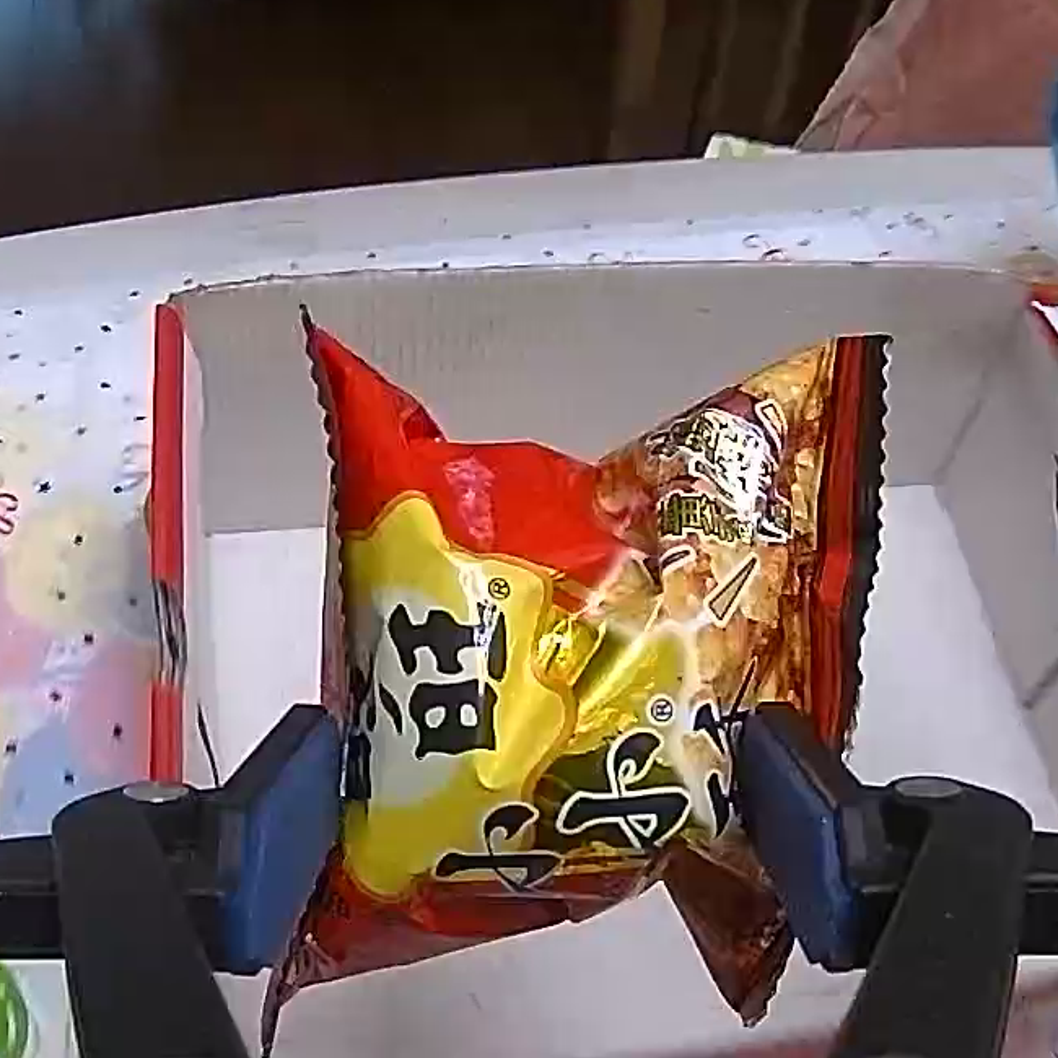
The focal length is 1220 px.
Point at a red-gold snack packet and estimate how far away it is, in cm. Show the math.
Pixel: (557, 637)
Opposite edges: (331, 673), (853, 702)
Apparent span = sqrt((853 - 331)^2 + (702 - 673)^2) = 523 px
Actual span: about 6.9 cm
Depth = focal length * actual span / apparent span = 1220 * 6.9 / 523 = 16.1 cm
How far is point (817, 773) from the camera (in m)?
0.12
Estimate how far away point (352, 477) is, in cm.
15.3
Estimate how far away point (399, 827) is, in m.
0.15
